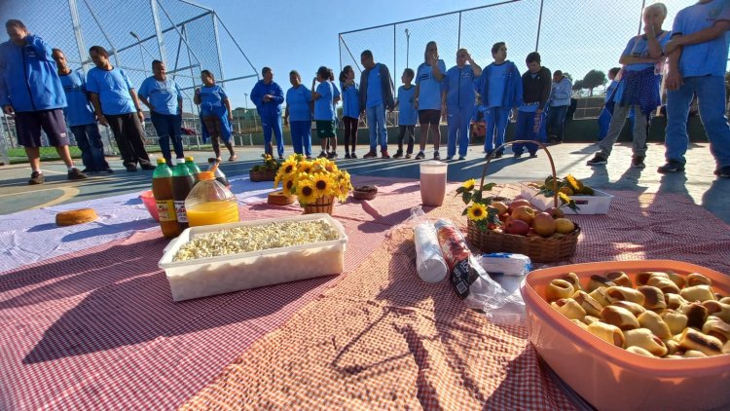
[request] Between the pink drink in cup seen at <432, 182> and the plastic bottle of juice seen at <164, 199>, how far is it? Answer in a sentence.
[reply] It comes to 45.0 inches.
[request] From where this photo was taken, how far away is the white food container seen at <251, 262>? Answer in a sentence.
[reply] The depth is 37.0 inches.
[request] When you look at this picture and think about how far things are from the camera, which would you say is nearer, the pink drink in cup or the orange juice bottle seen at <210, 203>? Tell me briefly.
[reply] The orange juice bottle.
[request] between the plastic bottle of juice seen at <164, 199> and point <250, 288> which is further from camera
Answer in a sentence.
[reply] The plastic bottle of juice seen at <164, 199>, it's more distant.
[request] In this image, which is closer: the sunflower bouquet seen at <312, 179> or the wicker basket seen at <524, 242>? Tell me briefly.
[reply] Should be the wicker basket.
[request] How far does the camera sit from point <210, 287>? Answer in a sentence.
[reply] It's roughly 36.7 inches from the lens.
